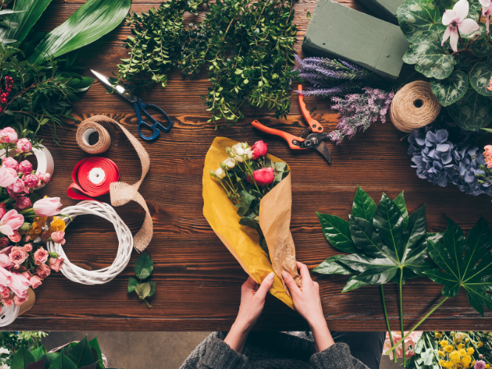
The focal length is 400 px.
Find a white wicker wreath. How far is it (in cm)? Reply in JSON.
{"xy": [122, 244], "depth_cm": 89.7}
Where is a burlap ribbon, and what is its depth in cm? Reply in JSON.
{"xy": [125, 189], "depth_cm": 90.0}
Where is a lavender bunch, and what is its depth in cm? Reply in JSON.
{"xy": [332, 76], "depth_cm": 90.0}
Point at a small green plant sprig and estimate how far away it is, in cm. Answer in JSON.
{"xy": [141, 275], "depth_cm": 93.5}
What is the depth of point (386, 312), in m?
0.939
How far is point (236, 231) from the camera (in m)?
0.868
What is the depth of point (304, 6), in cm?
95.3
